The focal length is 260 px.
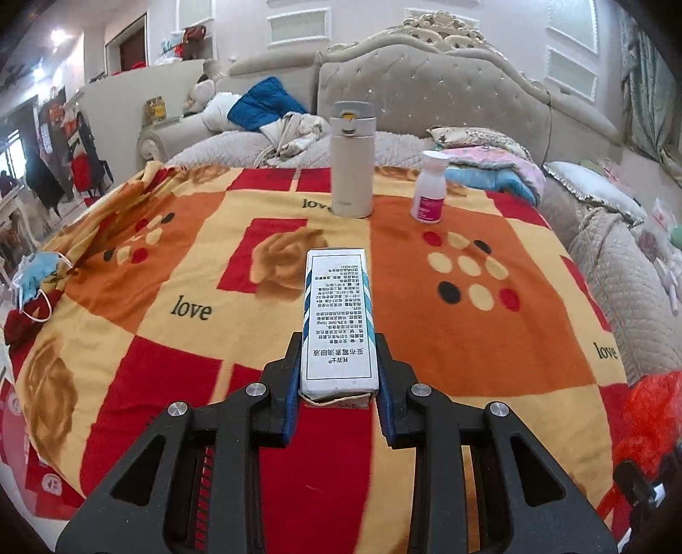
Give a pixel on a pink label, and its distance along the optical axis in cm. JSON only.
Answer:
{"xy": [430, 209], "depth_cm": 36.8}

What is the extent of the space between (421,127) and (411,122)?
61 mm

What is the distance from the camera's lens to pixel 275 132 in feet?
4.007

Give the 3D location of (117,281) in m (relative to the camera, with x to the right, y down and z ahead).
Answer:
(-0.315, 0.004, 0.280)

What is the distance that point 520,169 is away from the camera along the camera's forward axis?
759 mm

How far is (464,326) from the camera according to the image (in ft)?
0.791

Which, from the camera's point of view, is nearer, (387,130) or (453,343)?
(453,343)

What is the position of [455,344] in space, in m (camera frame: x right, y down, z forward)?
(0.112, 0.062, 0.226)

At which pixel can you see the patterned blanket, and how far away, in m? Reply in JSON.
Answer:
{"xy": [426, 341], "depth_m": 0.231}

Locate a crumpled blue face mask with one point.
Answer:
(36, 277)

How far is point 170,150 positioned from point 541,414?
1.855 m

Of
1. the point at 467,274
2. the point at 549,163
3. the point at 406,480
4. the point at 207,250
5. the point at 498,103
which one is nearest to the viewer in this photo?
the point at 406,480

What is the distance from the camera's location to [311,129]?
1160 mm

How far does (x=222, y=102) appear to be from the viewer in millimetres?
1417

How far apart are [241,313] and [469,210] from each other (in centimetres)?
40.5

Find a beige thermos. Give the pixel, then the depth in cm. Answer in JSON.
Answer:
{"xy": [352, 160], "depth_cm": 33.2}

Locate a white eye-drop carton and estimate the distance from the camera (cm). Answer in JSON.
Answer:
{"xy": [339, 315], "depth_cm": 10.6}

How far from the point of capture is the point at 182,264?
0.316 m

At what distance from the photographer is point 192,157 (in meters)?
1.141

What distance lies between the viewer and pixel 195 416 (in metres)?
0.068

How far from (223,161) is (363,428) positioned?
1.274m

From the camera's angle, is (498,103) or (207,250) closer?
(207,250)
